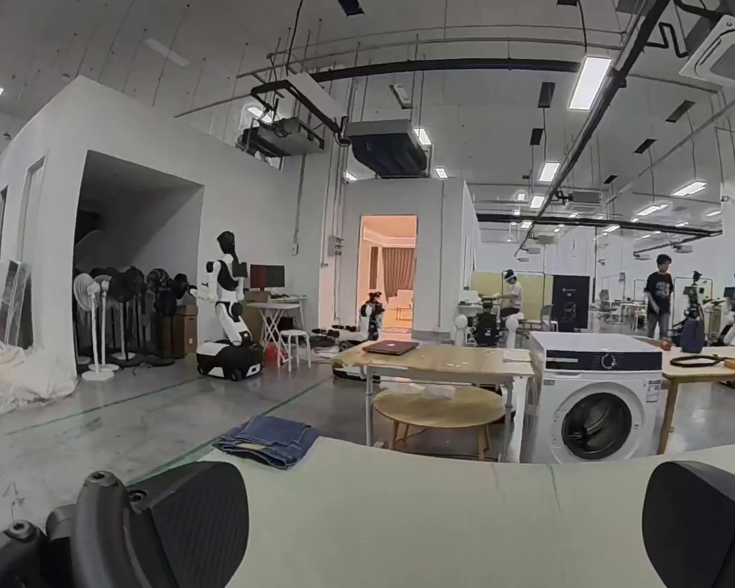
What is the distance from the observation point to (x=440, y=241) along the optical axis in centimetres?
637.5

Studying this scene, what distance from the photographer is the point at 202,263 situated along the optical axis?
480.7 cm

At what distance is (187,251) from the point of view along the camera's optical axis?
4790mm

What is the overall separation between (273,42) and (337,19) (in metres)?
1.380

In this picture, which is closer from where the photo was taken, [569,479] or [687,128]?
[569,479]

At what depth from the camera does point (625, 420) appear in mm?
1277

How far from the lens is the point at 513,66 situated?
3.341m

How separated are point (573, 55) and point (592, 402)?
19.464 ft

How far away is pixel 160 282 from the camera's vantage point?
4.340 meters

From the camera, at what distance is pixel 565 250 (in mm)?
7572

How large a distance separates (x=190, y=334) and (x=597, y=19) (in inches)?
295.16

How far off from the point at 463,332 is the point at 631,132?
8.005 m

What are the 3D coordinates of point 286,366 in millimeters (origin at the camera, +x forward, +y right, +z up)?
(4411, -1038, -902)

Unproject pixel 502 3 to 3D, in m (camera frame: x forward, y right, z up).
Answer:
(3.849, 1.740, 4.321)

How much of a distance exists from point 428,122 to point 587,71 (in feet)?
19.214

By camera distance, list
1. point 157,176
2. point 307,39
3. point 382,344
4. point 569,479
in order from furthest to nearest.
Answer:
point 307,39
point 157,176
point 382,344
point 569,479

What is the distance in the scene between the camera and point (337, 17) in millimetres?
4716

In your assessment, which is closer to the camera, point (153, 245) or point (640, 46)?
point (640, 46)

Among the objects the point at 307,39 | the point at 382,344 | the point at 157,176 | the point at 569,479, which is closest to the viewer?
the point at 569,479

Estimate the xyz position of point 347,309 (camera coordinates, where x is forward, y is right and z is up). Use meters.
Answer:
(6.956, -0.401, -0.302)

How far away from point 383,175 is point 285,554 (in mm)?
6604

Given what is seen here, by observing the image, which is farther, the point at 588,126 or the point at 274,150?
the point at 274,150

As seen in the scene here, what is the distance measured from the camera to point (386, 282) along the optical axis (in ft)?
23.701
